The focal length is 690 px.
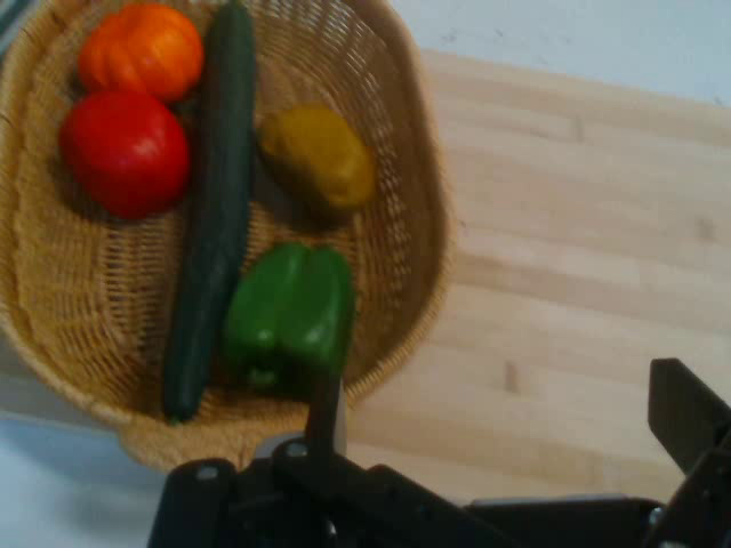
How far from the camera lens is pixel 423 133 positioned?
1.453 feet

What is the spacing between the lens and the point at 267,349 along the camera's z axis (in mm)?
373

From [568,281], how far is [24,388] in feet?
1.17

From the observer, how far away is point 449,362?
0.45 m

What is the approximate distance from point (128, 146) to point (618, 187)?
35.3 centimetres

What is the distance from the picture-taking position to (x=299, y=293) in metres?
0.39

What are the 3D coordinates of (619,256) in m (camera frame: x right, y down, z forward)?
(0.182, -0.012, 0.501)

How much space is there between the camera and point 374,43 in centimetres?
50.2

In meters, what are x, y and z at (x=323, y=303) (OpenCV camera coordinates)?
(-0.024, 0.017, 0.388)

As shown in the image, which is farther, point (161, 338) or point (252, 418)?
point (161, 338)

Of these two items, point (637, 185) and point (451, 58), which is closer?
point (637, 185)

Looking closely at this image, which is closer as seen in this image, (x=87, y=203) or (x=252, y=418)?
(x=252, y=418)

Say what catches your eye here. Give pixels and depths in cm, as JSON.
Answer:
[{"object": "red tomato", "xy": [125, 152], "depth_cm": 41.4}, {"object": "long cucumber", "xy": [211, 211], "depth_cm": 41.4}]

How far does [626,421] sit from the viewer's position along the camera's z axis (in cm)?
44.5

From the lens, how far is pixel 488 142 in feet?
1.77

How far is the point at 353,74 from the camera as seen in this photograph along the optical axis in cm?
52.3

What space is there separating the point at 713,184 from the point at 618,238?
10.0cm

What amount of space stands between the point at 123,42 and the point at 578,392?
371 mm
